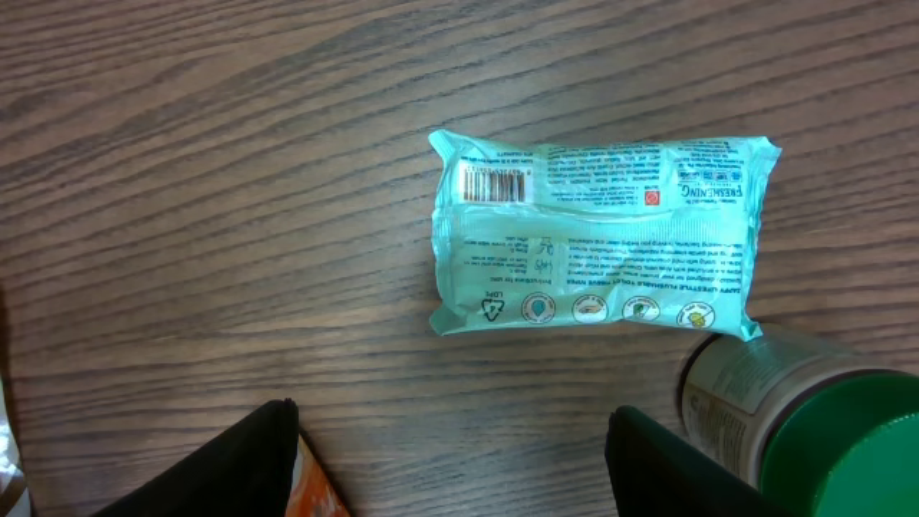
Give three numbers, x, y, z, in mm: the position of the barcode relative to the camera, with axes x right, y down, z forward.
[14, -27, 180]
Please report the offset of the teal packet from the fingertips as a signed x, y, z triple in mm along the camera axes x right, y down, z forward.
[51, -43, 79]
